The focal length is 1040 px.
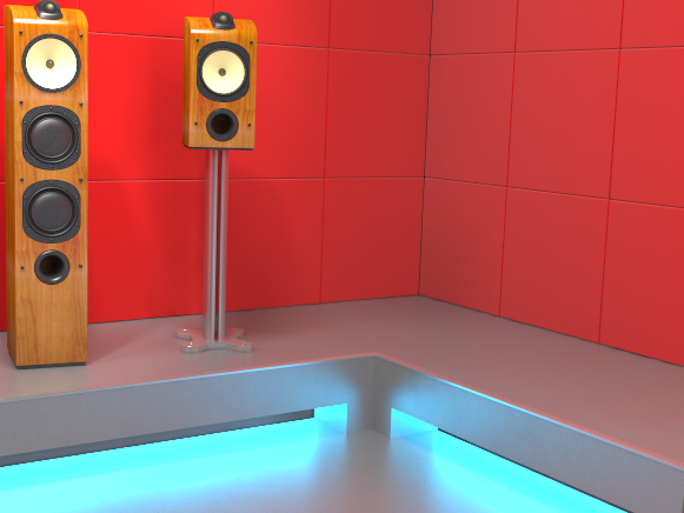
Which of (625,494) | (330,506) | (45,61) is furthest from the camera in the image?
(45,61)

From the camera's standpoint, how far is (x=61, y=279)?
2.99 metres

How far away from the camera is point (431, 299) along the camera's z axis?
434 cm

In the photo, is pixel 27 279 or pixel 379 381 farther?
pixel 379 381

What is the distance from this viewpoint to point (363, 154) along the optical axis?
164 inches

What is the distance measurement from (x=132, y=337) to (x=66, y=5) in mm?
1118

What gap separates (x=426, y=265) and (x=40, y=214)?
1.89 metres

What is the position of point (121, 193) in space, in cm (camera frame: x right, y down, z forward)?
(-77, -22, 362)

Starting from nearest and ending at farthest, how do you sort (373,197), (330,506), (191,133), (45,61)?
(330,506), (45,61), (191,133), (373,197)

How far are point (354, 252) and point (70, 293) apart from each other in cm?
148

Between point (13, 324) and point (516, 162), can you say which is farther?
point (516, 162)

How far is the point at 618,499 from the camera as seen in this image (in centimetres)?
254

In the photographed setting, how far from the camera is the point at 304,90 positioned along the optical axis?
3978 mm

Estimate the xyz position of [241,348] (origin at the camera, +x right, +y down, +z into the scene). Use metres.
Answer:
(-0.32, 0.29, 3.30)

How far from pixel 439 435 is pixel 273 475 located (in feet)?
2.16

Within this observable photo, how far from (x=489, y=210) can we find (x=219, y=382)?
58.1 inches

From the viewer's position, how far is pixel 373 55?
163 inches

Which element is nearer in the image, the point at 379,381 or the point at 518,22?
the point at 379,381

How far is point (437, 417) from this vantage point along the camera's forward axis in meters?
3.10

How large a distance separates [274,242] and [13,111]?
4.39ft

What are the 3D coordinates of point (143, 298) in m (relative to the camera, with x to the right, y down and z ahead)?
(-0.71, 0.15, 3.72)

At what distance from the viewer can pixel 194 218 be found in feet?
12.5

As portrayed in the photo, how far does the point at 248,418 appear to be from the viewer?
10.2ft
